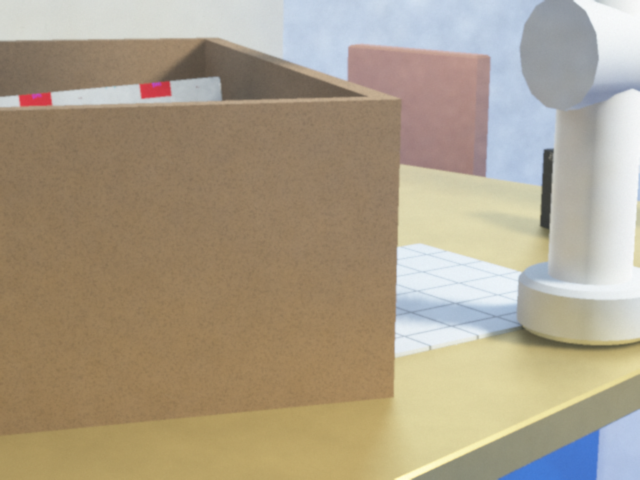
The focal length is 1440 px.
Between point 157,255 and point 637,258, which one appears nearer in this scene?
point 157,255

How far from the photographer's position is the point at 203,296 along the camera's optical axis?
0.767m

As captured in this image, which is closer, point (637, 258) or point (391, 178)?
point (391, 178)

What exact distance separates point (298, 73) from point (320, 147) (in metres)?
0.148

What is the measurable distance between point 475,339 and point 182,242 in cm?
25.2

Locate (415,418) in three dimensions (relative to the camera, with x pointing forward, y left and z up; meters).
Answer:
(0.782, -0.052, -0.097)

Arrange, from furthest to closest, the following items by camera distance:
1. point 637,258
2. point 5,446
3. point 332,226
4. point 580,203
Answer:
point 637,258 > point 580,203 > point 332,226 > point 5,446

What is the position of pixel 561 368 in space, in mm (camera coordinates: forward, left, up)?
(872, -147, -78)

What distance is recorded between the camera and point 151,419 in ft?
2.534

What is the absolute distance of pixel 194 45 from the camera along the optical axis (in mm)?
1129

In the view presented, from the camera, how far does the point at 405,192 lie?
4.658 ft

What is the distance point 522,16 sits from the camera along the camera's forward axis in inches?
149.23

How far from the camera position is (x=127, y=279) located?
0.751m

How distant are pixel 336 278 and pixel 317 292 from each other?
0.013 metres

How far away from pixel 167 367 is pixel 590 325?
0.287 metres

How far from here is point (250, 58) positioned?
101.0cm

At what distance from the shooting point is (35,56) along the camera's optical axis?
1093 mm

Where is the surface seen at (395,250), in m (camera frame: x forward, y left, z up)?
(0.796, -0.042, -0.006)

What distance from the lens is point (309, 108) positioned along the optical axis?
763mm

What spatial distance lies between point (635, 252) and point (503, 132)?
2700 mm

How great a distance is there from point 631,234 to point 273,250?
271mm

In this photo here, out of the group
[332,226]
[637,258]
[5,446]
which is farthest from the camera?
[637,258]

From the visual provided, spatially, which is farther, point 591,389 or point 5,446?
point 591,389
